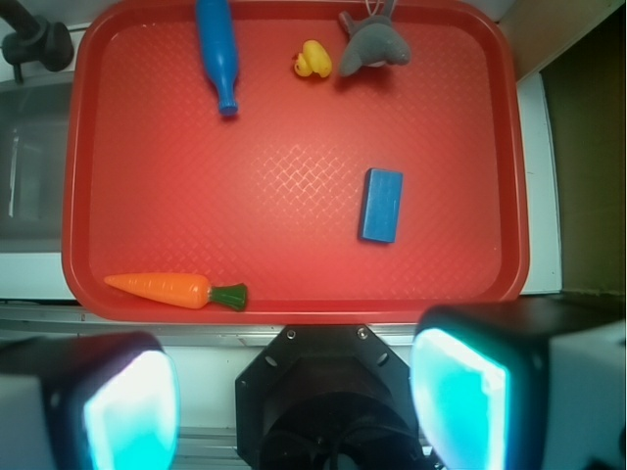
How far back from the lens is the plush at pixel [374, 44]? A rough figure will do. Don't use digits. Two hundred fifty-four millimetres.
distance the plush at pixel [374, 44] and the duck at pixel [313, 61]
A rough figure will do. Don't use digits. Fifty-three millimetres.
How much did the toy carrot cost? Can't tell from the photo.
depth of the blue bottle at pixel [217, 50]
A rough figure will do. Don't use digits. Two hundred seventy-one millimetres.
If I'm looking through this camera, how far away is the duck at pixel [313, 61]? A rough figure will do. Don't use digits. Two hundred seventy-six millimetres.
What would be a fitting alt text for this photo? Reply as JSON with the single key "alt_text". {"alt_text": "Overhead view of a red tray holding a few small toys, including a carrot, a yellow duck and a grey plush animal"}
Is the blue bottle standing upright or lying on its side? The blue bottle is lying on its side.
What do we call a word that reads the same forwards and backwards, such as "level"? A word that reads the same in both directions is called a palindrome.
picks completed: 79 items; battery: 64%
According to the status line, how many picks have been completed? The status line says 79 items have been picked.
